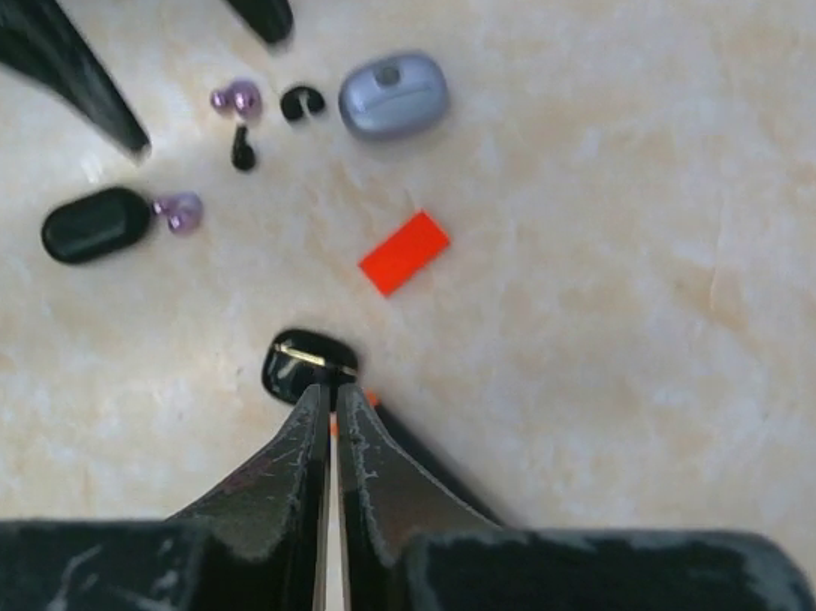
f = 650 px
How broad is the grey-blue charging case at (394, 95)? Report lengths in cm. Around 6.1 cm, I'd say.
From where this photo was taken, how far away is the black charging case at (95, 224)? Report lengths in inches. The black charging case at (95, 224) sits about 15.0 in away.
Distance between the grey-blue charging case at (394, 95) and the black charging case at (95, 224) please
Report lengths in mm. roughly 190 mm
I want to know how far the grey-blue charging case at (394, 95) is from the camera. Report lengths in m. Somewhere near 0.368 m.
